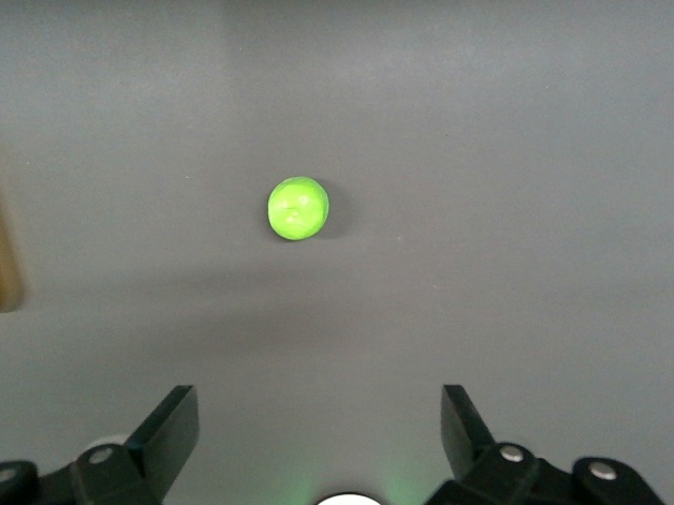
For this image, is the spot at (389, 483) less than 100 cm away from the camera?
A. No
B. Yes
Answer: B.
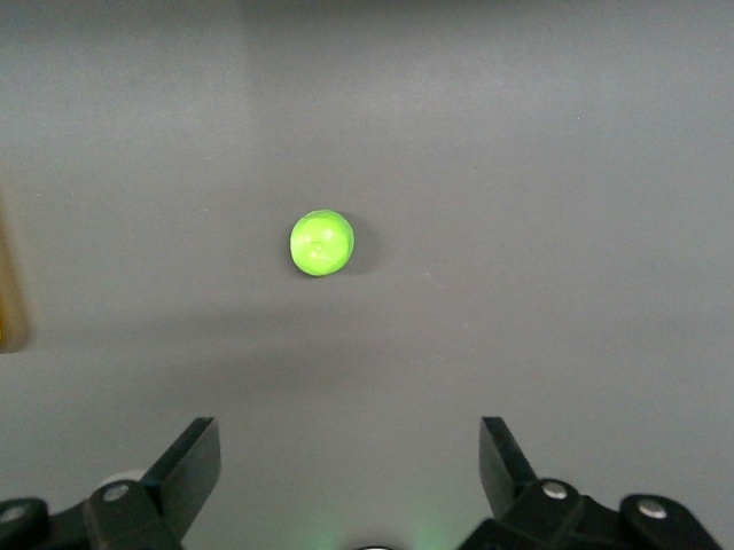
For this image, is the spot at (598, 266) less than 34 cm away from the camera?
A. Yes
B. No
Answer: B.
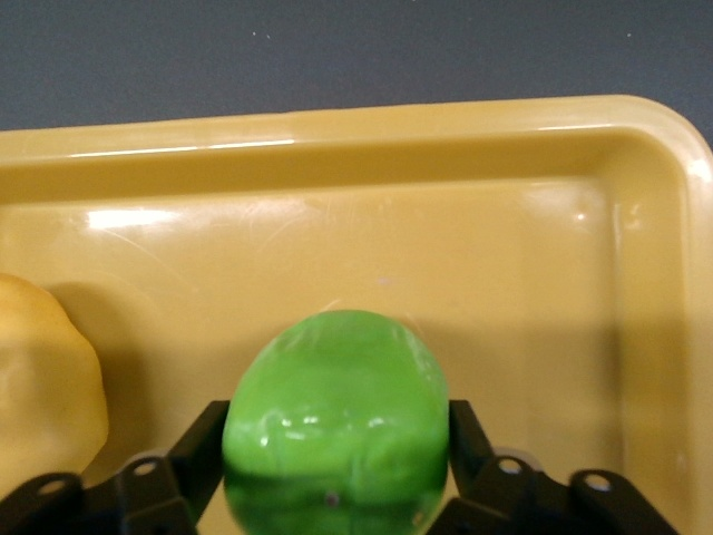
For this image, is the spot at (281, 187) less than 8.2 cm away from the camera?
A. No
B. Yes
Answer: A.
